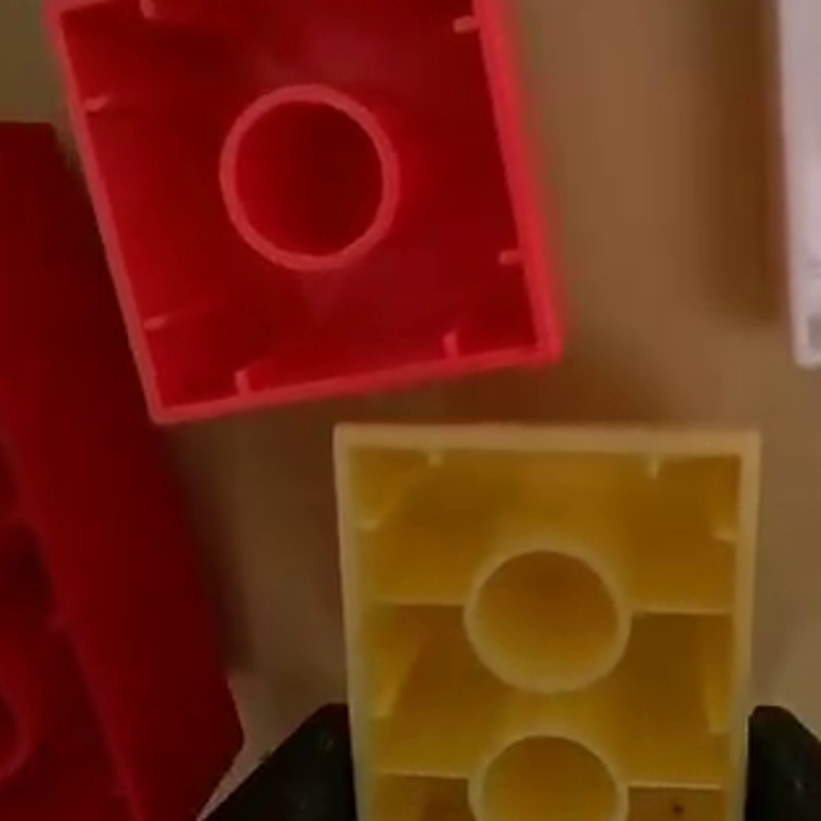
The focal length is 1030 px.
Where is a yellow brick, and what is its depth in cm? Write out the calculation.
Position in the image: (547, 699)
Edge pixels: (349, 689), (746, 704)
Apparent size = √((746 - 349)² + (704 - 689)²) = 397 px
Actual size ≈ 3.2 cm
Distance = focal length · actual size / apparent size = 1030 · 3.2 / 397 = 8.3 cm
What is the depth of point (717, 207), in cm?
9.4
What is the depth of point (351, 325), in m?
0.088
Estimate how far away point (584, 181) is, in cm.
9.4
